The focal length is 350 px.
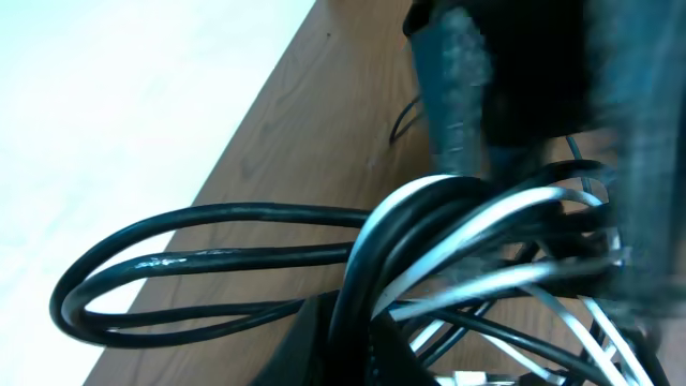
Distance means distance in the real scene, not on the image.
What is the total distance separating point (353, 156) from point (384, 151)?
0.148 ft

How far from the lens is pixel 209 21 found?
599 millimetres

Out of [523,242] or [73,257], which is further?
[73,257]

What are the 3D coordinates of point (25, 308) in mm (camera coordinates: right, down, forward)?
(-371, 133, 400)

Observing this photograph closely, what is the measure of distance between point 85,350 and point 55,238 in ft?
0.507

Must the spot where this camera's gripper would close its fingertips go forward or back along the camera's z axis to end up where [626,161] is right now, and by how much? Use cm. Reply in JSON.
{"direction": "back", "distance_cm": 2.9}

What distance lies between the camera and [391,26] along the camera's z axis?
25.13 inches

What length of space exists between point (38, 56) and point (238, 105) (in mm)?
300

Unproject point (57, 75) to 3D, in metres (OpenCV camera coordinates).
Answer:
(-0.352, -0.144, 0.420)

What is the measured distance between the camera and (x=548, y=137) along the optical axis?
11.4 cm

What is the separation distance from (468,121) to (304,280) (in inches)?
13.35

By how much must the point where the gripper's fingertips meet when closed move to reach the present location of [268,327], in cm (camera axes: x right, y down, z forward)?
(-8.4, 11.5, 28.9)

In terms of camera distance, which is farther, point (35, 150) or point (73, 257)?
point (73, 257)

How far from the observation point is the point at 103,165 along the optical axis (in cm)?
46.5

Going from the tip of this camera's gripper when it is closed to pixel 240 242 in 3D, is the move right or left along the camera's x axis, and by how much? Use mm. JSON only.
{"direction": "left", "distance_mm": 144}

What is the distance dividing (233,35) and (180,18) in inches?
4.13

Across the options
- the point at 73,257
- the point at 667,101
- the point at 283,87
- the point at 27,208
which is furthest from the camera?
the point at 283,87

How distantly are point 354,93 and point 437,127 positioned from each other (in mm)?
493

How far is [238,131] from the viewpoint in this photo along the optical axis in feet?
2.139

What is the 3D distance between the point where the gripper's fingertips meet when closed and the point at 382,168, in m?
0.363

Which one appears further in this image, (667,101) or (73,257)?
(73,257)

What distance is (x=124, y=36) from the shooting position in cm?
48.4

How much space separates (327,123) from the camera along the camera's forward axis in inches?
21.71

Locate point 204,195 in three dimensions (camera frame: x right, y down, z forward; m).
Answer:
(-0.236, 0.004, 0.580)

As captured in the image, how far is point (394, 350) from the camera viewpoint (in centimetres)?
6.6

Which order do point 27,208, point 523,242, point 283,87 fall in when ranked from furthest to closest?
point 283,87 > point 27,208 > point 523,242

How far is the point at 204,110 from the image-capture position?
59.6 centimetres
